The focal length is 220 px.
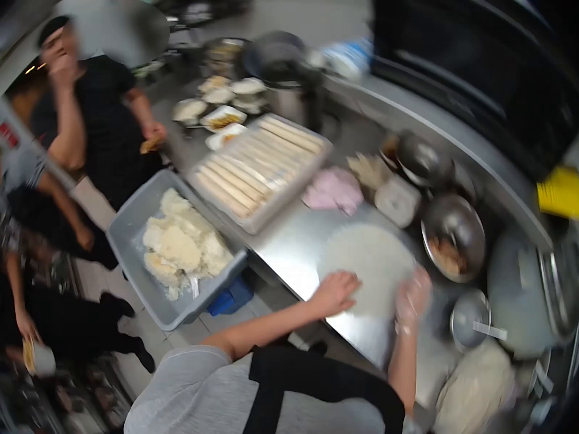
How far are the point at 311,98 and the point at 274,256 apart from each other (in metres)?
0.529

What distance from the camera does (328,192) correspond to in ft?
2.066

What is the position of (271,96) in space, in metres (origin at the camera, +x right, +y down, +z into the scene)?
(-0.056, -0.422, 0.696)

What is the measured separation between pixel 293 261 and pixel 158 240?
526 millimetres

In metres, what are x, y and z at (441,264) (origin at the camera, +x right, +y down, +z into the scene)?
(0.380, 0.111, 0.448)

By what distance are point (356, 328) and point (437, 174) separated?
0.422 metres

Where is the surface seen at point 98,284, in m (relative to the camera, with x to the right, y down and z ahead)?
(-1.636, 0.575, 1.321)

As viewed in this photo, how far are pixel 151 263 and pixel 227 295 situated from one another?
13.33 inches

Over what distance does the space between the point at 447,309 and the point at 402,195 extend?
0.329 metres

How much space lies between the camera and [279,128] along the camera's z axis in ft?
2.128

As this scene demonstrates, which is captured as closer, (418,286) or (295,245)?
(418,286)

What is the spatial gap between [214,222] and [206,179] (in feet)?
1.108

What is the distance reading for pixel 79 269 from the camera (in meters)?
1.347

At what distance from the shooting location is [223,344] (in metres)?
0.326

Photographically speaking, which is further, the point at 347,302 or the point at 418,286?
the point at 347,302

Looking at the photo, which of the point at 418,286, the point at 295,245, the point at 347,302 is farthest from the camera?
the point at 295,245

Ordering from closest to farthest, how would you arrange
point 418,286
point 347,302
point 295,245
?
point 418,286 < point 347,302 < point 295,245

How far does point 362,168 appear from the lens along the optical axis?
25.90 inches

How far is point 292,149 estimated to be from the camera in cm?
61.4

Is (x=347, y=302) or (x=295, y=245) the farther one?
(x=295, y=245)

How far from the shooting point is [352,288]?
48.2 centimetres

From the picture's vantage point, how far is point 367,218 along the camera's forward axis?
0.601 metres

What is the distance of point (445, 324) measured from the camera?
42.2 centimetres
